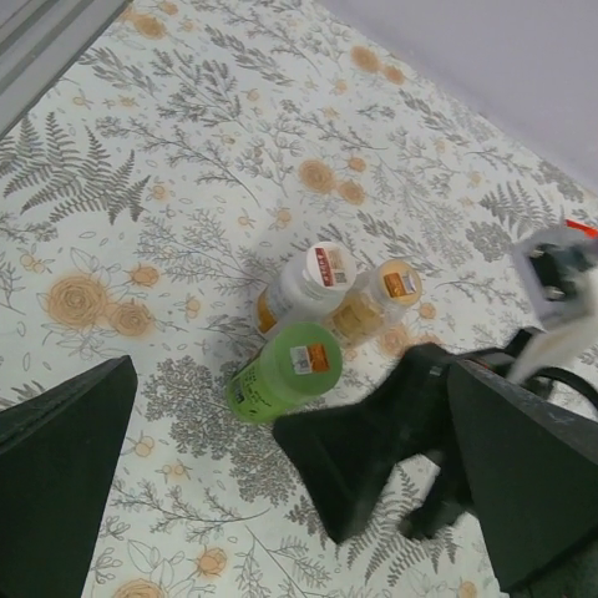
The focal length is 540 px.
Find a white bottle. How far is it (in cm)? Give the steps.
Location: (300, 298)
Opposite edges: (281, 269), (327, 314)
Apparent size = √((327 - 281)² + (314 - 269)²) = 64 px
Actual size ≈ 4.7 cm
Distance from the camera = focal length × actual size / apparent size = 540 × 4.7 / 64 = 39.7 cm
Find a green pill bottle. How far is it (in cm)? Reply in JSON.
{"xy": [289, 374], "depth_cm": 33.3}
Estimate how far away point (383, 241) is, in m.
0.55
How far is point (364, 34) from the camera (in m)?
0.66
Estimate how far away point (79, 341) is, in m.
0.39
